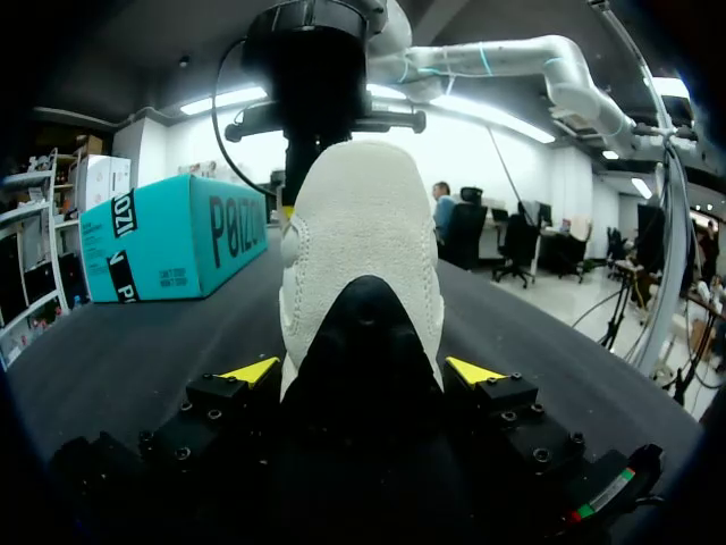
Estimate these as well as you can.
Question: Please give distance of the spot at pixel (465, 365) from the spot at pixel (172, 380). In centimeters, please. A rough figure will do.
Answer: 18 cm

Question: Depth of the spot at pixel (315, 147) from the viewer? In centimeters, please. A rough figure will do.
Answer: 15 cm

Question: checking depth order, the spot at pixel (180, 158) or the spot at pixel (244, 215) nearer the camera?
Answer: the spot at pixel (244, 215)

Question: Estimate how far the spot at pixel (336, 179) lies from the spot at pixel (396, 106) in the physical scene. In centimeters, please. A rough figure will do.
Answer: 360 cm

Question: Is the spot at pixel (172, 380) nearer to the camera than the spot at pixel (396, 106), or the other way round?
Answer: the spot at pixel (172, 380)

Question: Please report the distance between the lens and the spot at pixel (465, 365). In centimeters, please. A rough figure will do.
Answer: 9 cm

Question: the camera and the spot at pixel (336, 179) less than 3 cm apart? Answer yes or no.
Answer: no

Question: How far does the spot at pixel (180, 158) sit from the spot at pixel (315, 147)? In centimeters, please. A rough figure will do.
Answer: 393 cm

